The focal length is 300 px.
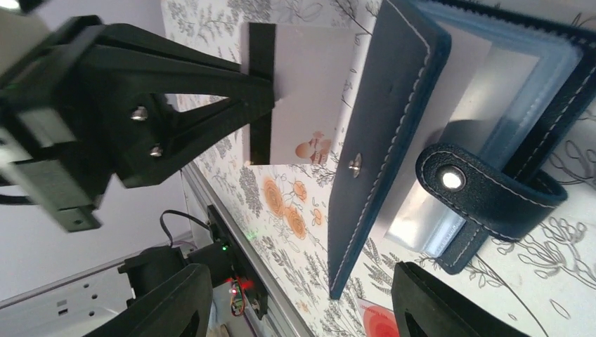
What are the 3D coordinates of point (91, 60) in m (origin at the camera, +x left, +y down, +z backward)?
(0.081, -0.044, -0.117)

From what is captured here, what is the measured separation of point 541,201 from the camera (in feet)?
0.28

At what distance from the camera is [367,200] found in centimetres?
9.3

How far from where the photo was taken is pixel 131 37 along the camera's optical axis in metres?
0.14

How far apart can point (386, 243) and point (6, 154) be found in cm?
17.6

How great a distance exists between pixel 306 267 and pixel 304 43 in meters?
0.20

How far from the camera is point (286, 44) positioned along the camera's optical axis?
0.14 metres

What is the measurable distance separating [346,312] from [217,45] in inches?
11.15

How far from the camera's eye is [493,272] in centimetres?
12.6

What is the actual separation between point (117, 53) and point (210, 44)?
22.4 cm

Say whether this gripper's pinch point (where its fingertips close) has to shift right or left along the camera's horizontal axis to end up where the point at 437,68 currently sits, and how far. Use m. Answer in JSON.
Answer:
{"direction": "right", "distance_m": 0.028}

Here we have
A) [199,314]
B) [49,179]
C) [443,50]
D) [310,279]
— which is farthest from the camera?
[310,279]

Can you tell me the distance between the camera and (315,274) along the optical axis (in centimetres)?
26.8

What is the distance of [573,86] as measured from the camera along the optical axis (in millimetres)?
83

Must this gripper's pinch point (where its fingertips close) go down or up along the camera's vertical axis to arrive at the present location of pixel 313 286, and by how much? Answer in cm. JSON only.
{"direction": "down", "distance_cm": 7.2}

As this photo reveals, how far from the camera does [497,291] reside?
4.96 inches

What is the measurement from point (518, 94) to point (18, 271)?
2.784 ft

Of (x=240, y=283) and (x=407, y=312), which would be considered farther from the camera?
(x=240, y=283)

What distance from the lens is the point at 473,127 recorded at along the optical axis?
0.10 metres

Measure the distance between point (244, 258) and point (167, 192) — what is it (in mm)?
378

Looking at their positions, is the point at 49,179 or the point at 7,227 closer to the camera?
the point at 49,179

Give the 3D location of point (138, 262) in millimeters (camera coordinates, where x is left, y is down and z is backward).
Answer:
(206, 118, -384)

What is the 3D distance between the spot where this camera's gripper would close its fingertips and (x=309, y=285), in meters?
0.20

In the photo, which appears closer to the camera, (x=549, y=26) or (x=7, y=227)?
(x=549, y=26)

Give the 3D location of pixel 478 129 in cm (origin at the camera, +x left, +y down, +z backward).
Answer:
(-6.2, -1.4, -10.3)

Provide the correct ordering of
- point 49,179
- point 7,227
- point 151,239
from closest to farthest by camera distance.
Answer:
point 49,179 → point 7,227 → point 151,239

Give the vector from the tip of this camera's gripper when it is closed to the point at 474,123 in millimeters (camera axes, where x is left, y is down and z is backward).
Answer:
(-58, -50, -8)
